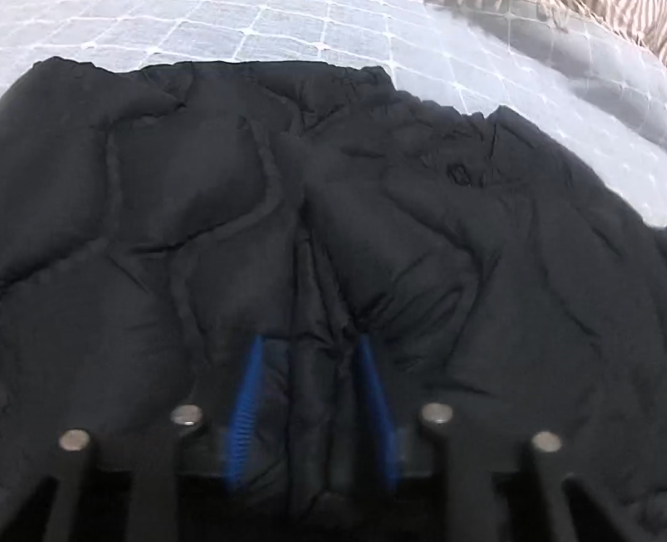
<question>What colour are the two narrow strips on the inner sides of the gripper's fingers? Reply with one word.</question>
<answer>Blue</answer>
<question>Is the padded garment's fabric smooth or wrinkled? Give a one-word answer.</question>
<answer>Wrinkled</answer>
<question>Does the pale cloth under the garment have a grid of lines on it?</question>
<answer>Yes, the pale cloth has a grid of white lines.</answer>
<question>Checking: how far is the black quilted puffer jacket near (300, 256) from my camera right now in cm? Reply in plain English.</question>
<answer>Estimated at 13.8 cm.</answer>
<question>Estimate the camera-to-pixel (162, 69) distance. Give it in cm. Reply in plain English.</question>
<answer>It's 19.4 cm away.</answer>
